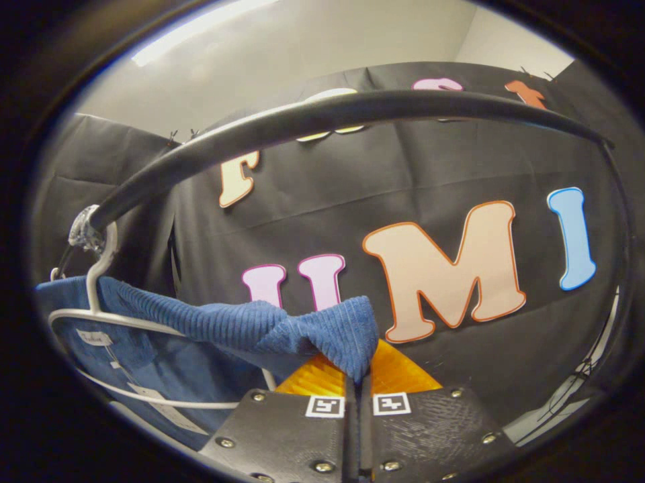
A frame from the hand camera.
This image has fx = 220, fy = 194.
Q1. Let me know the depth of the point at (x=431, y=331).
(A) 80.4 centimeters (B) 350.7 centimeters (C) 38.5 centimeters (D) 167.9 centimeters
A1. C

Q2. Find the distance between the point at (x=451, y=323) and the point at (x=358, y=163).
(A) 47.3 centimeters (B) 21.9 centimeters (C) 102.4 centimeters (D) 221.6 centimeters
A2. A

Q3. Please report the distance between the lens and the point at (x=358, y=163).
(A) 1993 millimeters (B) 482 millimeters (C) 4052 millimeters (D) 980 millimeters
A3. B

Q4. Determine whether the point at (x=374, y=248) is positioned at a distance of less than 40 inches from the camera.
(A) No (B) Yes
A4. B

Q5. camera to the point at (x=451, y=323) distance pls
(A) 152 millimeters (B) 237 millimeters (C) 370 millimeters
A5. C

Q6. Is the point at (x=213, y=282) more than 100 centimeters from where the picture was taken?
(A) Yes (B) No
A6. B

